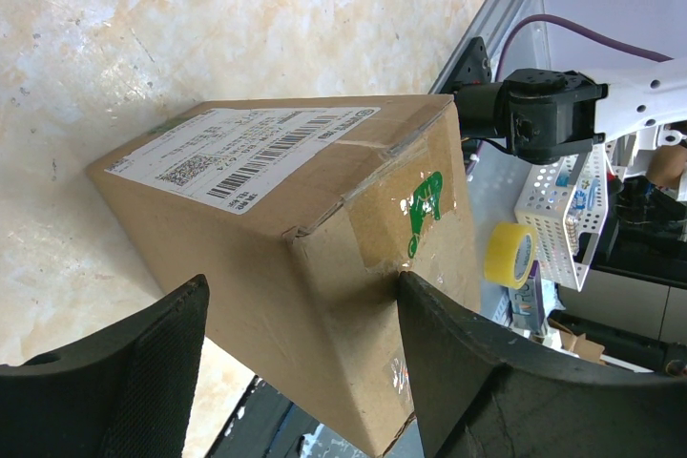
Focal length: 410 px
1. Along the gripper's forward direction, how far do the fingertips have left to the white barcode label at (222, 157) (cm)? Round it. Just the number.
6
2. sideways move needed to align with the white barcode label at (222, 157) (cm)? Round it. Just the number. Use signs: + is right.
-4
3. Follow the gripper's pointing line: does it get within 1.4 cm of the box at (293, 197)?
No
